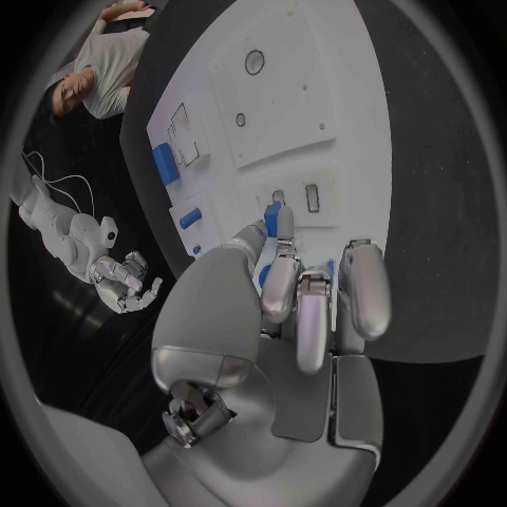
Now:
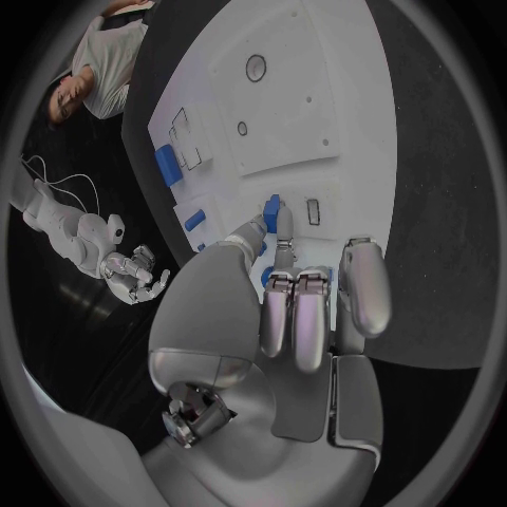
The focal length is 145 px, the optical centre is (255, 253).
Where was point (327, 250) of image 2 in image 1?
[328, 240]
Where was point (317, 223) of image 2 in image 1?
[316, 210]
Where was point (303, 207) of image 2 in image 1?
[302, 194]
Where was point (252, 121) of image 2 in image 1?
[251, 112]
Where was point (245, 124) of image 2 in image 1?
[243, 115]
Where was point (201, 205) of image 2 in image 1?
[197, 202]
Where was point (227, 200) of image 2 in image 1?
[224, 195]
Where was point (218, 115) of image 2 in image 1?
[216, 110]
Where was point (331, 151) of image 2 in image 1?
[327, 134]
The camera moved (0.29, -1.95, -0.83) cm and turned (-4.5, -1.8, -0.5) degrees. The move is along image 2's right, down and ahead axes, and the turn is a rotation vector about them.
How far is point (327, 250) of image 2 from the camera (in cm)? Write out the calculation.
Same point in image 1: (328, 240)
Lens distortion: too large to triangulate
Estimated depth ≈ 15.0 cm
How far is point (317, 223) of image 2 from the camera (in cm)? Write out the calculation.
Same point in image 1: (316, 210)
Lens distortion: too large to triangulate
Estimated depth ≈ 13.5 cm
